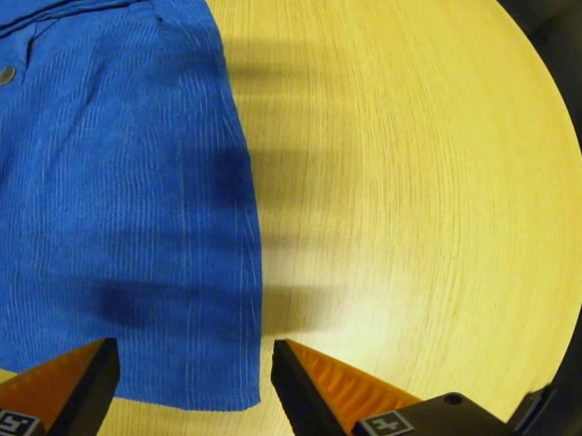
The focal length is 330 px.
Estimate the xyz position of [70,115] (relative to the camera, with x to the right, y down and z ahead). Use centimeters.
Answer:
(-15.1, -8.7, 17.7)

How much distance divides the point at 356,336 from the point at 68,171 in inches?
8.82

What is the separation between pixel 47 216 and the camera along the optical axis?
0.166 metres

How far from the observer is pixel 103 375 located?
9.5cm

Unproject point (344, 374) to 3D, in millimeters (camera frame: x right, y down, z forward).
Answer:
(26, 69, 114)

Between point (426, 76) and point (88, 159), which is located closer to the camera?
point (88, 159)

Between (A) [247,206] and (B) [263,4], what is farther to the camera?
(B) [263,4]

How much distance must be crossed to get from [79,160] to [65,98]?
0.210 feet

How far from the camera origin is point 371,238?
0.194m

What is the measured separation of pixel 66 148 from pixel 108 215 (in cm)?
6.8

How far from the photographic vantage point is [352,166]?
0.201 metres

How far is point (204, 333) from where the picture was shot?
0.550 feet

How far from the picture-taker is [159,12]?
0.192 metres

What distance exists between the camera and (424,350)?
0.608 feet

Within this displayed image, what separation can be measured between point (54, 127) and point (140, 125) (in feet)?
0.227

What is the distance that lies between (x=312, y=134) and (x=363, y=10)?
0.172 meters

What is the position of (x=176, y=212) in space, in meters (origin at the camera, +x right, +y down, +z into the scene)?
(-0.066, -0.004, 0.178)

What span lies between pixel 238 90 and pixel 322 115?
2.39 inches

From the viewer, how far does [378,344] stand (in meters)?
0.183

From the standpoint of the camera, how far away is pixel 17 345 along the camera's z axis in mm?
147
